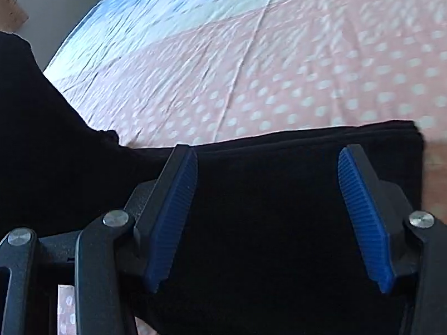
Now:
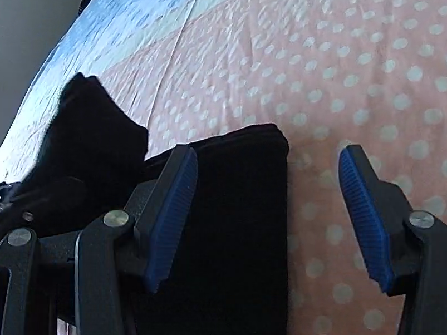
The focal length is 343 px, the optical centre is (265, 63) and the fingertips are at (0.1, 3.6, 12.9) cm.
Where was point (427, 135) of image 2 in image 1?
out of view
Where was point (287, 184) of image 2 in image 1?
[422, 183]
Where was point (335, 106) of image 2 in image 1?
out of view
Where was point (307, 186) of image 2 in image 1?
[437, 186]
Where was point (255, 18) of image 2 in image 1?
[356, 13]
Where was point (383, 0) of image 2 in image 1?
out of view
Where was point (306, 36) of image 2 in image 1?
[422, 42]
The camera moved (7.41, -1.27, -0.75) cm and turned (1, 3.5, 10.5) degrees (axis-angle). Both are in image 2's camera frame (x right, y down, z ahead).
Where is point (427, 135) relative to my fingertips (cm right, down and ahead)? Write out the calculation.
Match in image 1: out of view, so can't triangulate
Estimated depth: about 15.4 cm
Right of the camera: about 8.0 cm
Down from the camera: about 3.6 cm
From the fingertips = (right, down, depth) - fingertips = (8.0, 3.6, 15.4) - (0.1, 3.6, 12.9) = (7.9, 0.0, 2.5) cm
Between the fingers? no
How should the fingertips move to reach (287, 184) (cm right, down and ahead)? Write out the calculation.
Match in image 1: (422, 183)
Lens distortion: too large to triangulate
Estimated depth: about 17.3 cm
Right of the camera: about 1.2 cm
Down from the camera: about 6.4 cm
From the fingertips = (right, down, depth) - fingertips = (1.2, 6.4, 17.3) - (0.1, 3.6, 12.9) = (1.1, 2.8, 4.4) cm
Between the fingers? no
